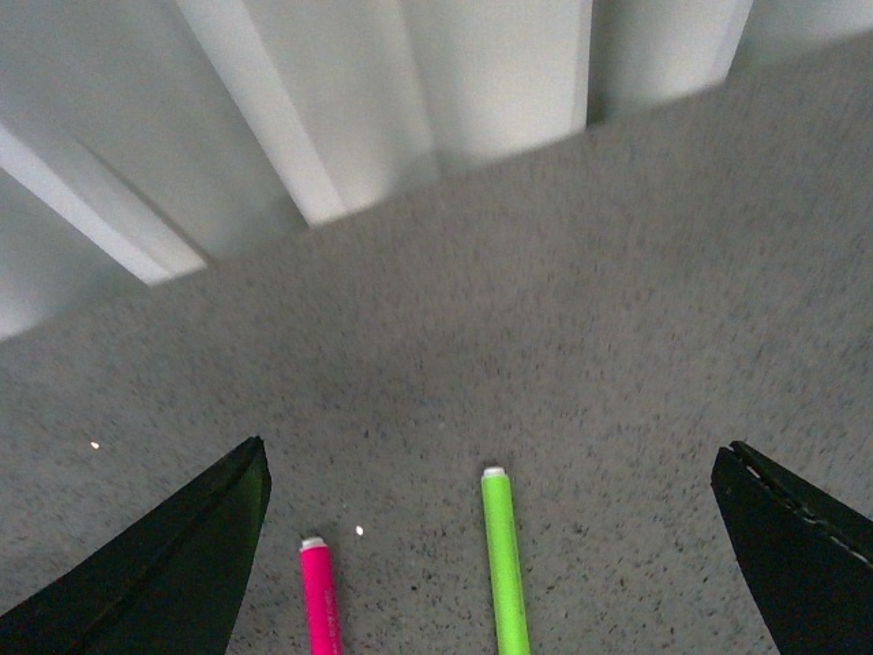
**Question:** Which way should I push the green pen at (508, 592) to get it farther from the pink pen at (329, 635): left or right, from the camera's view? Return JSON.
**Answer:** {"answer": "right"}

**Question:** Moving the green pen at (508, 592) only sideways to close the gap with the pink pen at (329, 635), does it go left or right? Return JSON.
**Answer:** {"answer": "left"}

